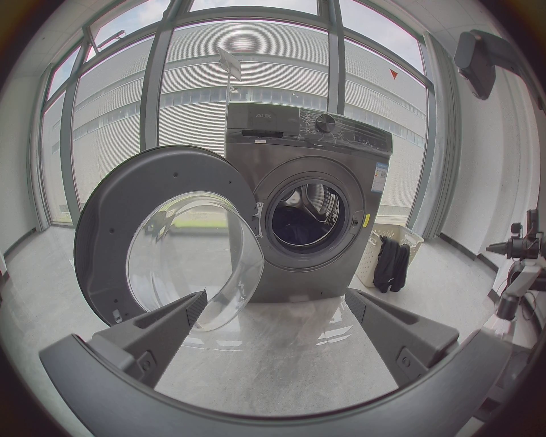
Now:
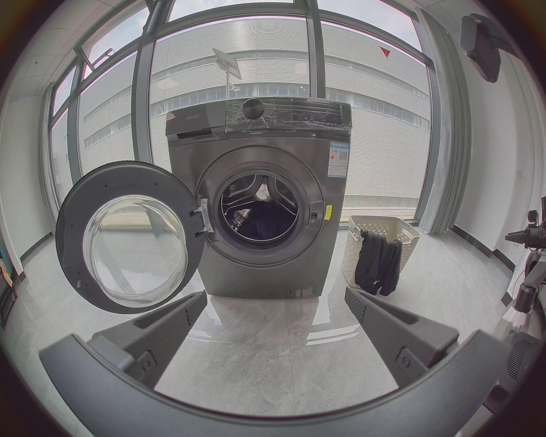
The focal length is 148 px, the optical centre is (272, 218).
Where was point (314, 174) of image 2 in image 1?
[361, 187]
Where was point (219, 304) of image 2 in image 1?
[250, 311]
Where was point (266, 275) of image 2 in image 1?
[304, 278]
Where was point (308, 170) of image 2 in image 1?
[357, 184]
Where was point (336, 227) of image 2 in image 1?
[369, 233]
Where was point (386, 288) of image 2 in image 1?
[396, 286]
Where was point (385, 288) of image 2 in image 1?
[395, 285]
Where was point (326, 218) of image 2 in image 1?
[364, 225]
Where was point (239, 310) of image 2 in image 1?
[272, 315]
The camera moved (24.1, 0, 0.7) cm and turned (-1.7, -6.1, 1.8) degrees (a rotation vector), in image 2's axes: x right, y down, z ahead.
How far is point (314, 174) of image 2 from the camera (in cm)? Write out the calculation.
Same point in image 1: (361, 187)
Lens distortion: too large to triangulate
Estimated depth ~ 43.5 cm
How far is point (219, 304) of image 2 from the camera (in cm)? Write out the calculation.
Same point in image 1: (250, 311)
Lens distortion: too large to triangulate
Estimated depth ~ 65.3 cm
